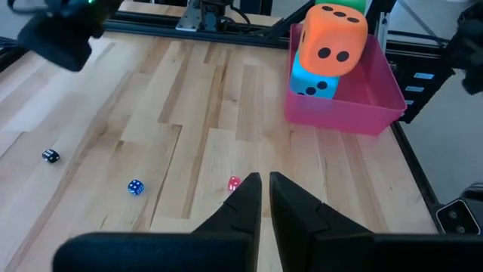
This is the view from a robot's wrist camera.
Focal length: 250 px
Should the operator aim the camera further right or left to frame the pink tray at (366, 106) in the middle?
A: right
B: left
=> A
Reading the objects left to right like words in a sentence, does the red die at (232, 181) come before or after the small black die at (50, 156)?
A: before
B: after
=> B
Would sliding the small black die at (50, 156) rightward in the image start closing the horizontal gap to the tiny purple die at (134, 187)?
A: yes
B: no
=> A
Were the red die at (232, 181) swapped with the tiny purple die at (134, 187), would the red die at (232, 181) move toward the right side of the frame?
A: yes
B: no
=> B
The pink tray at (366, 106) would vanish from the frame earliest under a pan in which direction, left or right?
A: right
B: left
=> B
